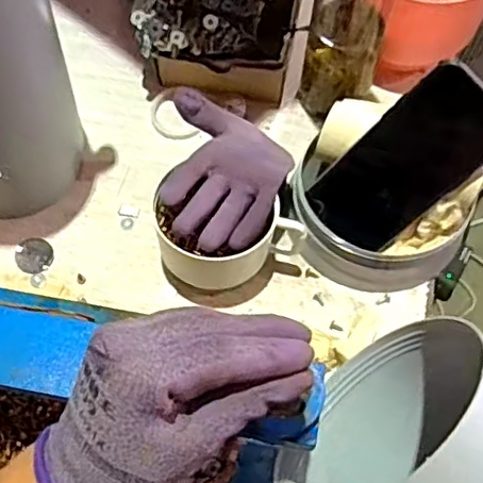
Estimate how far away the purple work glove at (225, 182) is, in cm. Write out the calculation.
Opposite edges: (204, 95), (204, 255)
True size ≈ 13.9 cm
Size in the image = 255 - 95 = 160 px
Focal length ≈ 610 px
Depth = focal length × true size / size in the image = 610 × 13.9 / 160 = 53.0 cm
